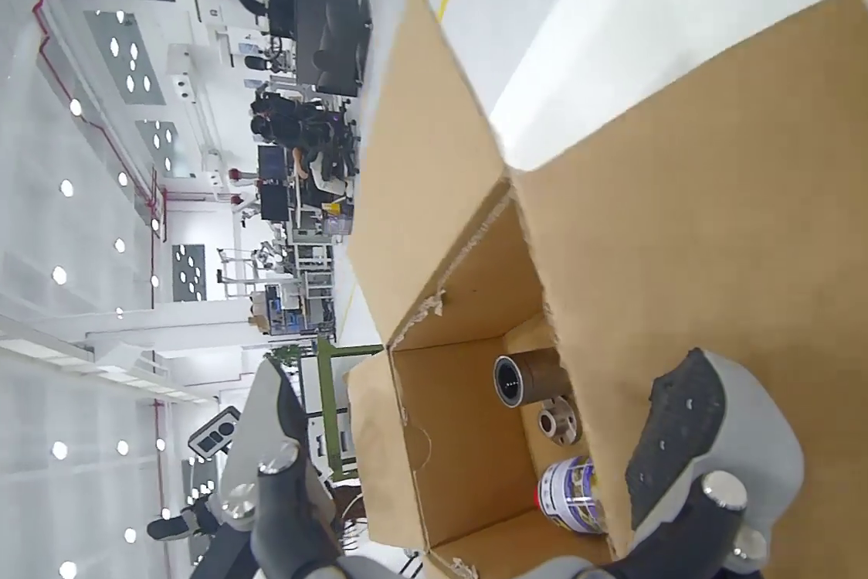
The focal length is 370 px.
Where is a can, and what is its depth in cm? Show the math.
Pixel: (571, 492)
Edge pixels: (561, 462), (574, 532)
Span in the image = √((574 − 561)² + (532 − 462)²) = 71 px
Actual span ≈ 5.8 cm
Depth = focal length × actual span ÷ span in the image = 370 × 5.8 ÷ 71 = 30.2 cm
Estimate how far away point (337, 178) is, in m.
3.921
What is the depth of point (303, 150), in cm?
367.7
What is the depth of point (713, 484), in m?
0.066
